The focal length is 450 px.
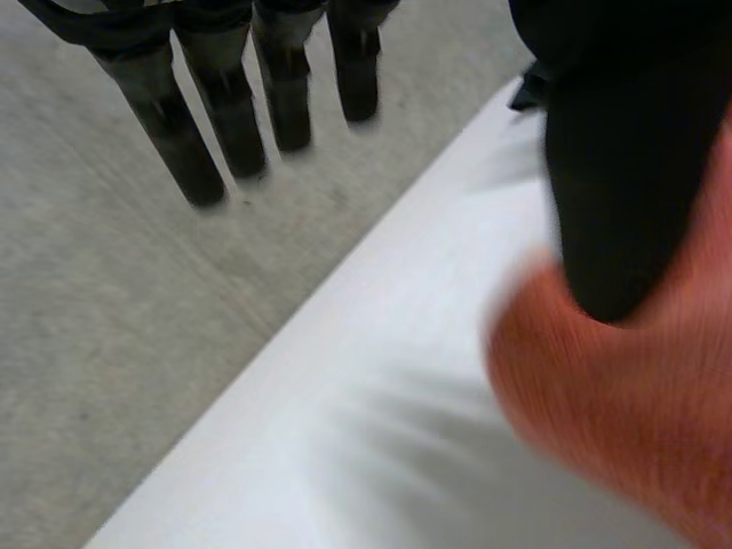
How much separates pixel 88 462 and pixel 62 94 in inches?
16.02

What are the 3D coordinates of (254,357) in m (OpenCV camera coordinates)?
(-0.148, 0.104, 0.591)

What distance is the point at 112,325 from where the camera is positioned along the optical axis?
0.509m

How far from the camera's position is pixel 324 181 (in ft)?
2.149

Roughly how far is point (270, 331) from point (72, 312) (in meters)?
0.228

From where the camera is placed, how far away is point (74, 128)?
19.42 inches

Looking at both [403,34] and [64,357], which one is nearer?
[64,357]

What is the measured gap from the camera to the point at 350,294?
544 mm

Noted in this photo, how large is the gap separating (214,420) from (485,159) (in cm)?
47.3

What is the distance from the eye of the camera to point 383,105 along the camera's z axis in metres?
0.714

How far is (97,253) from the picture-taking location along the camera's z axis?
0.503 metres

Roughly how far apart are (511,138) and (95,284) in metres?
0.540

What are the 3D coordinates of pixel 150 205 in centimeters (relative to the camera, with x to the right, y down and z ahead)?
(-25.8, -8.7, 53.3)

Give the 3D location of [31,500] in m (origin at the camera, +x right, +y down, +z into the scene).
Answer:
(-0.349, 0.231, 0.464)

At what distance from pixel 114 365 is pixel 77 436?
0.270 feet

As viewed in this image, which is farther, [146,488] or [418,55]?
[418,55]

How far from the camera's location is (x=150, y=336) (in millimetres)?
529

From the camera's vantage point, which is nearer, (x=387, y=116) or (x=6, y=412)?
(x=6, y=412)

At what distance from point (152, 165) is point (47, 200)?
0.380ft

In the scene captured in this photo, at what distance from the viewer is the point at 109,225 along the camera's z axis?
1.671ft

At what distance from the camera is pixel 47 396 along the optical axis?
474 mm
